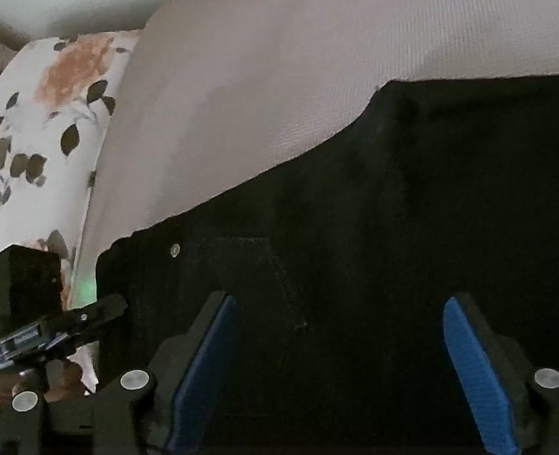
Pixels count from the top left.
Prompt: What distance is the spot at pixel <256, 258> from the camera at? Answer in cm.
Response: About 25.4 centimetres from the camera.

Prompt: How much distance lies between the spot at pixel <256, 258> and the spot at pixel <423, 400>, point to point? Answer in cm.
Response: Roughly 13.3 centimetres.

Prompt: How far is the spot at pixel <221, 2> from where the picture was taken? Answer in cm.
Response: 44.5 centimetres, roughly.

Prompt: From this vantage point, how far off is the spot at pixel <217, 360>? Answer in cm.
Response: 10.4 centimetres, roughly.

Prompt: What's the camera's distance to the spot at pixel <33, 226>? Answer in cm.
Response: Approximately 55.1 centimetres.

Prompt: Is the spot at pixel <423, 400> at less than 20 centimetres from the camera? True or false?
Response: true

